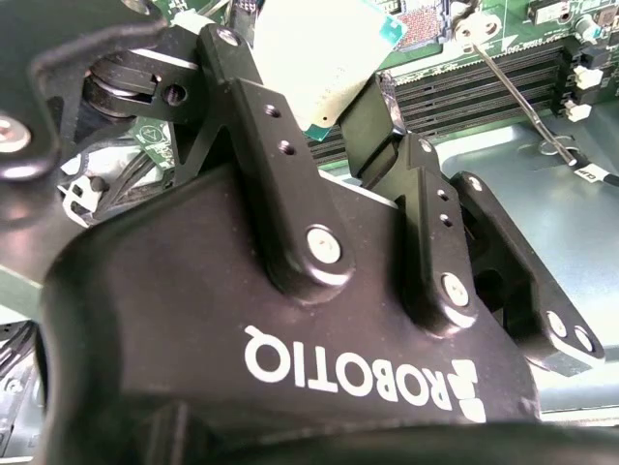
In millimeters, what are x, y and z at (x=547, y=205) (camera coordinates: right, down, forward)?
(121, -13, 191)

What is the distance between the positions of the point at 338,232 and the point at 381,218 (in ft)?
0.08

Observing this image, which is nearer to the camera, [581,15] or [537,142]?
[581,15]

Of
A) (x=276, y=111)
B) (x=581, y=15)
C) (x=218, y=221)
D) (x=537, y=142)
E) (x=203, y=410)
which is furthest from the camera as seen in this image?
(x=537, y=142)

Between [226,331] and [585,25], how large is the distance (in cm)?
20.6

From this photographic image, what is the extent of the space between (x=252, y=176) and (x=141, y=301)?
0.03 metres

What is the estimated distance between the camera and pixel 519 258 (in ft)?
0.36

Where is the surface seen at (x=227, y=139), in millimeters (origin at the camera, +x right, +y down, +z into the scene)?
(-20, -23, 97)

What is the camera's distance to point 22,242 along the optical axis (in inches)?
2.54

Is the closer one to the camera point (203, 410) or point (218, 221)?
point (203, 410)

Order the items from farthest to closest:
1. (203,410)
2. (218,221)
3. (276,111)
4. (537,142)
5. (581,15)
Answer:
(537,142), (581,15), (276,111), (218,221), (203,410)

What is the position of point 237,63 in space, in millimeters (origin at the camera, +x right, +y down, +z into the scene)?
(-20, -48, 109)

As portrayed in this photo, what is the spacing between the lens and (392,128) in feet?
0.45

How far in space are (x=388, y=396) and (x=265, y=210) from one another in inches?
1.59

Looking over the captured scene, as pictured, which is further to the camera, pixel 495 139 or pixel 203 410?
pixel 495 139

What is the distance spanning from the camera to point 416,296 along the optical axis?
8.1 centimetres

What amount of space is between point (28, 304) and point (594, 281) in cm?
20.2

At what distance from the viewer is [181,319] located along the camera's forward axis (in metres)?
0.06

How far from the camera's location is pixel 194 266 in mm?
65

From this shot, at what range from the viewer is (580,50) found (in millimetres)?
172

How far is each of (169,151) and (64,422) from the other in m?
0.21

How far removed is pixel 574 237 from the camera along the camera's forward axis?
17.9cm

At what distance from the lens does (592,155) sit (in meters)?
0.20
